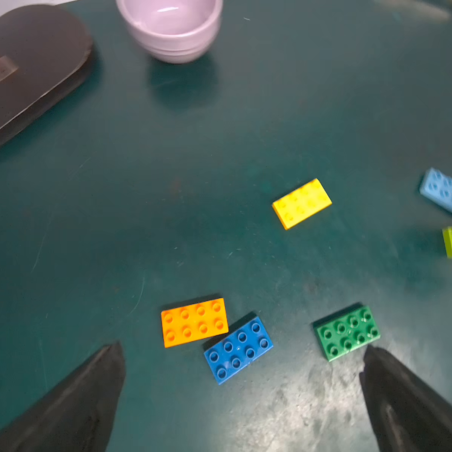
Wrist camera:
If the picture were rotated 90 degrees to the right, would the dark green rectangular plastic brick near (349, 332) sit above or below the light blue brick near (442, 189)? above
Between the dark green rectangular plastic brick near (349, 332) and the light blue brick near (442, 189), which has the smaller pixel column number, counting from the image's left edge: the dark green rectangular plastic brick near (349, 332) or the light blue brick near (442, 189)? the dark green rectangular plastic brick
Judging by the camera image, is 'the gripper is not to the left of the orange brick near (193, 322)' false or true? true
